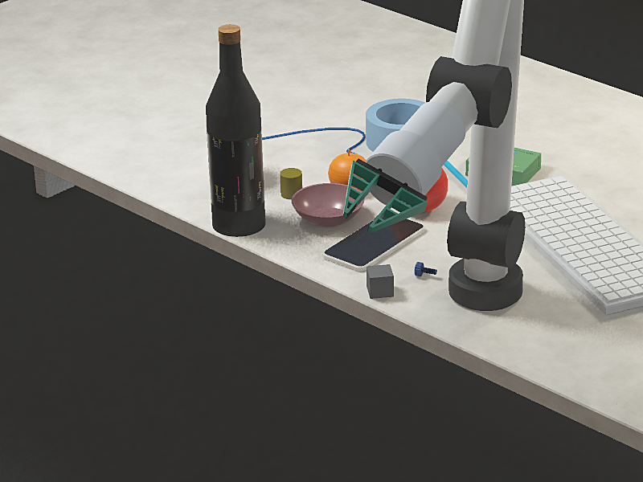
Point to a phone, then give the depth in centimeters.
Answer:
(372, 245), 293.8 centimeters

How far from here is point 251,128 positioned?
9.561 ft

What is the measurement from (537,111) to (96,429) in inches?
41.70

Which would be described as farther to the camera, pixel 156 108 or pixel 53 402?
pixel 53 402

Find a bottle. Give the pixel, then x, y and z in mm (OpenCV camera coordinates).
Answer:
[235, 145], at (-119, -132, 2916)

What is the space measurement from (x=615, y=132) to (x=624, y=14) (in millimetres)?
2258

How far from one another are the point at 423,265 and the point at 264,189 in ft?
0.879

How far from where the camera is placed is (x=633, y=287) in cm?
280.2

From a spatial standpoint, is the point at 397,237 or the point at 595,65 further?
the point at 595,65

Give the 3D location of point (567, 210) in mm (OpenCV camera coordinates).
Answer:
(347, -42, 2993)

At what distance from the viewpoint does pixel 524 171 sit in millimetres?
3087

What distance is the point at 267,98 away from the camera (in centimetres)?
338.4

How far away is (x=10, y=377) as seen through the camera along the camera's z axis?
13.115 feet

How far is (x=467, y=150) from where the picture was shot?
126.14 inches

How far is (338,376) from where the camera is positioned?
3.973 meters

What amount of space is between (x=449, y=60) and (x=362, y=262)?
17.48 inches

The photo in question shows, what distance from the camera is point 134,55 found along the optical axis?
3.547 meters

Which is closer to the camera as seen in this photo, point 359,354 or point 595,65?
point 359,354

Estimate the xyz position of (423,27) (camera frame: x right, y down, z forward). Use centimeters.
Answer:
(17.5, -36.3, 361.6)
